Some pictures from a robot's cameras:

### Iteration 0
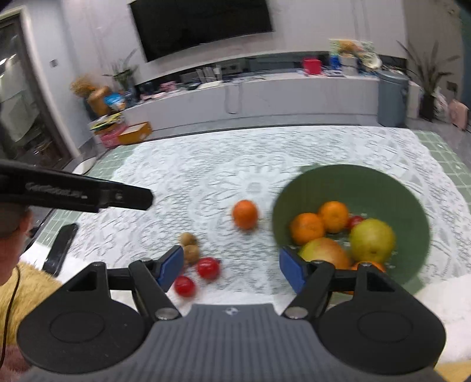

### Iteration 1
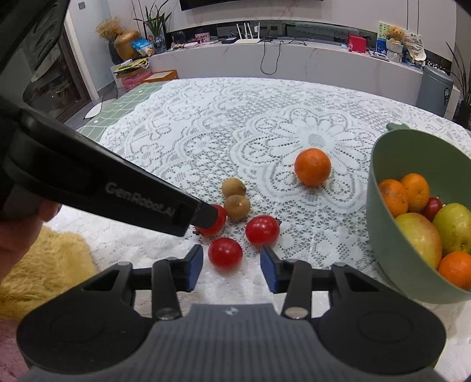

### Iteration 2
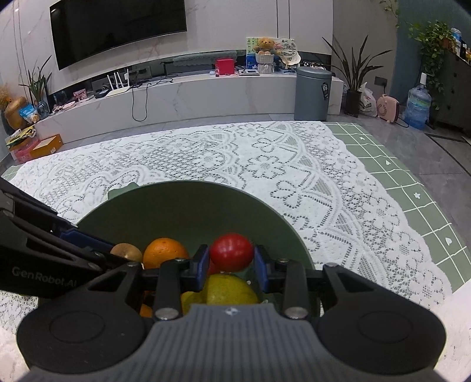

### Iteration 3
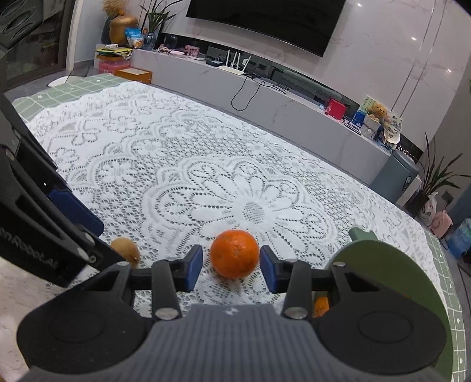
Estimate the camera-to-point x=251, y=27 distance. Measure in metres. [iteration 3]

1.34

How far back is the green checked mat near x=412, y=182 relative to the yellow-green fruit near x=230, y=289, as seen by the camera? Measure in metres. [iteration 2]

0.16

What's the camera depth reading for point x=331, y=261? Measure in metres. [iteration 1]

0.19

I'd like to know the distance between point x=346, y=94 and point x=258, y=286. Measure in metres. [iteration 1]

0.46

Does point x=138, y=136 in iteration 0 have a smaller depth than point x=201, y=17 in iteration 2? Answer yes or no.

No

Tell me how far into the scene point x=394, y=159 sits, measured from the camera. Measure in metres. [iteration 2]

0.36

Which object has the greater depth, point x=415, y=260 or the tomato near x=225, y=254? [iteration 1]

tomato near x=225, y=254

